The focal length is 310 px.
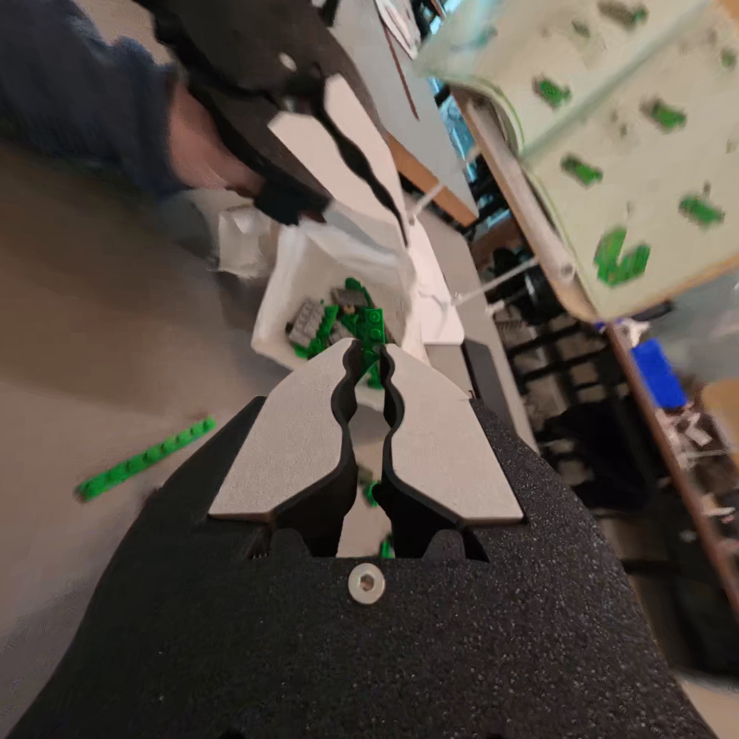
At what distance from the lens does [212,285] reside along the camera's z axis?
0.22 meters

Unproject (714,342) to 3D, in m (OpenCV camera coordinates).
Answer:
(2.991, -0.232, 2.691)

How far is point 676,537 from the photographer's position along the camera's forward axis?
1185mm

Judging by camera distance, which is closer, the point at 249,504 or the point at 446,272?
the point at 249,504

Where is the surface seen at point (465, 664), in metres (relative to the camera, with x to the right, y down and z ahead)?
(0.013, 0.039, 0.041)

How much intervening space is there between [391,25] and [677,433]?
1.79 metres

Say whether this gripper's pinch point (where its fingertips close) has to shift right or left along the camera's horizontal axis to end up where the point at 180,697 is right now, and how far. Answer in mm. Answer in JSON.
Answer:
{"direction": "left", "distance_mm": 24}

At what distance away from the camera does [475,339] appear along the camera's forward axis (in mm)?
529

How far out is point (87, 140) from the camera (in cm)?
16.6

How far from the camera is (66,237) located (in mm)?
171

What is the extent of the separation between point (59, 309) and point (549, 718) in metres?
0.23

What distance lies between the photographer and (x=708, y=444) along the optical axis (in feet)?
4.15

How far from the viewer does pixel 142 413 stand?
0.546 ft

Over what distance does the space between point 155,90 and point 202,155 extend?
1.28 inches

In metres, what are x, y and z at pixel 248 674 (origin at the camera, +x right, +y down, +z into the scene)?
(-0.016, 0.040, 0.040)

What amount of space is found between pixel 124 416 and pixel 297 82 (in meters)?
0.19

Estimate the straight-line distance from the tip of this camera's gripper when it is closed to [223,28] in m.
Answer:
0.15

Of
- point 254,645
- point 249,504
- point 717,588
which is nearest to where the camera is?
point 254,645

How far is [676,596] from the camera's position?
2.80 meters

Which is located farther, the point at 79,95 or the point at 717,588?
the point at 717,588

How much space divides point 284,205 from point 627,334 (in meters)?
1.92

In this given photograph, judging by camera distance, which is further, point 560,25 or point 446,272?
point 446,272

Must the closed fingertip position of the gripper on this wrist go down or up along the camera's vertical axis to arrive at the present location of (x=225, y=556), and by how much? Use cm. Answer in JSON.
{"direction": "down", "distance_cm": 4.4}

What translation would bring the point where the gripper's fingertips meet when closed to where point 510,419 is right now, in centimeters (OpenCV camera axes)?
(23.2, 9.2, 36.8)

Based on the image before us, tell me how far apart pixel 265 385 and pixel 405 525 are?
0.17m

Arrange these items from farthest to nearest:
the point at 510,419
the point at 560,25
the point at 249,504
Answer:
the point at 510,419
the point at 560,25
the point at 249,504
